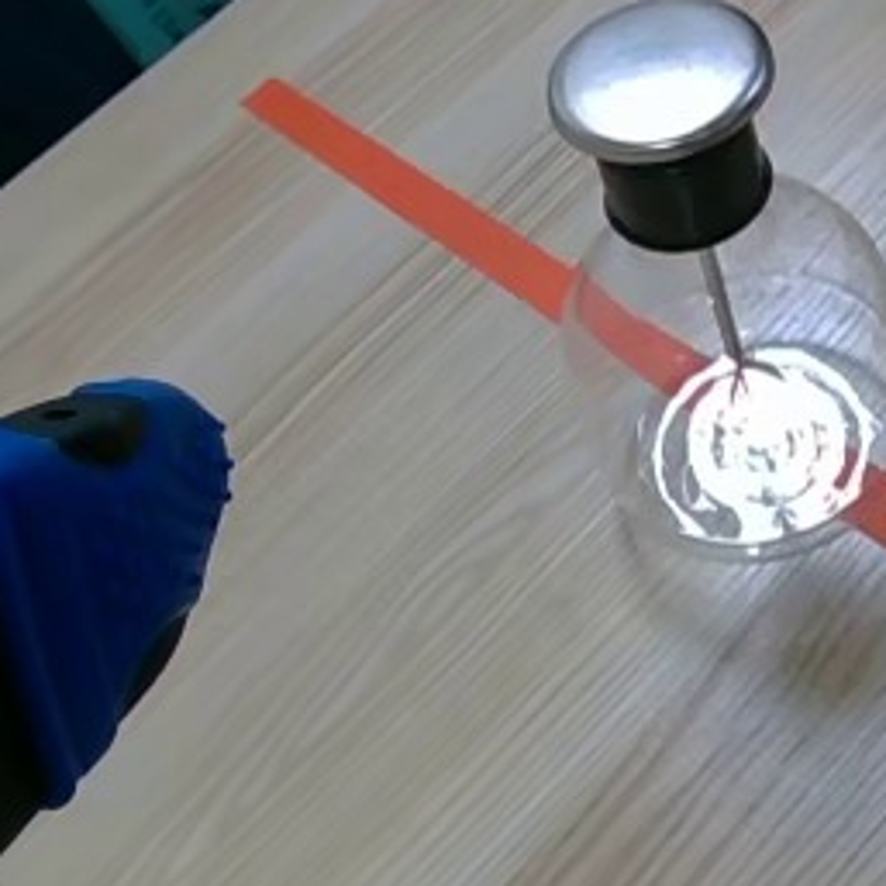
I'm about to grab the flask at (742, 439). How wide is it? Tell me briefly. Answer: Something like 8.2 centimeters.
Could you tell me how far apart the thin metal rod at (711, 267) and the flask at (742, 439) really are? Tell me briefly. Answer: I get 5.3 centimeters.
